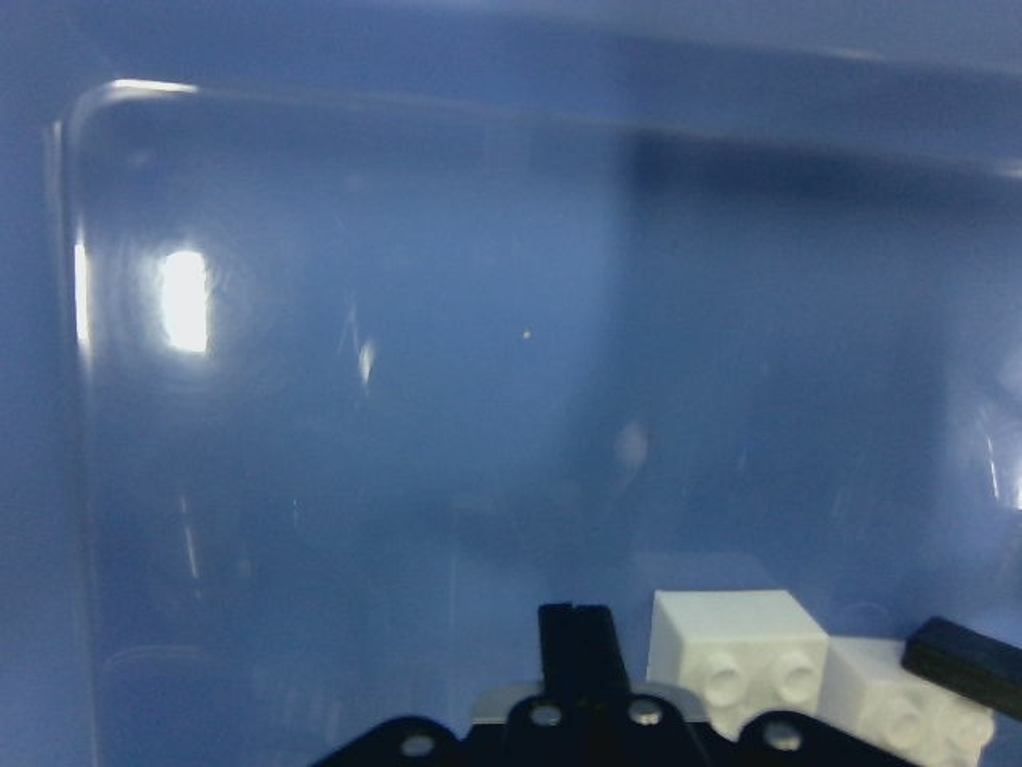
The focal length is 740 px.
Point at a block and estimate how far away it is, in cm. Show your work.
Position in the image: (746, 651)
Endpoints: (648, 666), (823, 663)
Apparent span = sqrt((823 - 648)^2 + (666 - 663)^2) = 175 px
Real span: about 3.7 cm
Depth = focal length * real span / apparent span = 740 * 3.7 / 175 = 15.6 cm
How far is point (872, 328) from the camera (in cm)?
16.0
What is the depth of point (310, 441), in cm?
15.0
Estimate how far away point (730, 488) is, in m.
0.165
